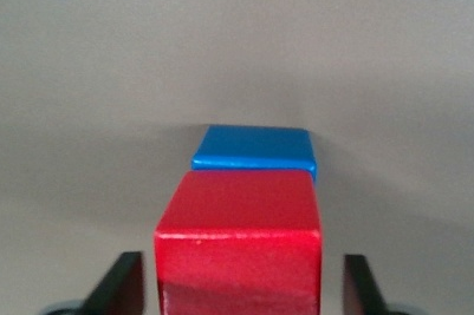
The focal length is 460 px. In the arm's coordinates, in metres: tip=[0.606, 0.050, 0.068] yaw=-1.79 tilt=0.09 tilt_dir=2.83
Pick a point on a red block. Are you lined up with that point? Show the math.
Red block: pixel (239, 277)
Going straight down, the gripper lands at: (247, 275)
Gap right in the picture ≈ 0.000 m
Gap up in the picture ≈ 0.014 m
Picture right, in the arm's axes = (cos(yaw), sin(yaw)) = (cos(-1.79), sin(-1.79)) = (-0.217, -0.976)
Picture up, in the arm's axes = (-sin(yaw), cos(yaw)) = (0.976, -0.217)
Move = gap right × picture right + gap up × picture up = 0.000 × (-0.217, -0.976) + 0.014 × (0.976, -0.217) = (0.014, -0.003) m
Goal = tip + move = (0.606, 0.050) + (0.014, -0.003) = (0.620, 0.047) m
Length of the move = √(0.014² + (-0.003)²) = 0.014 m
Lined up (within 0.02 m)? 0.014 < 0.02, so yes
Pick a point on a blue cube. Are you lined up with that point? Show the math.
Blue cube: pixel (255, 149)
Going straight down, the gripper lands at: (247, 275)
Gap right in the picture ≈ 0.002 m
Gap up in the picture ≈ 0.035 m
Picture right, in the arm's axes = (cos(yaw), sin(yaw)) = (cos(-1.79), sin(-1.79)) = (-0.217, -0.976)
Picture up, in the arm's axes = (-sin(yaw), cos(yaw)) = (0.976, -0.217)
Move = gap right × picture right + gap up × picture up = 0.002 × (-0.217, -0.976) + 0.035 × (0.976, -0.217) = (0.034, -0.010) m
Goal = tip + move = (0.606, 0.050) + (0.034, -0.010) = (0.640, 0.040) m
Length of the move = √(0.034² + (-0.010)²) = 0.035 m
Lined up (within 0.02 m)? 0.035 ≥ 0.02, so no
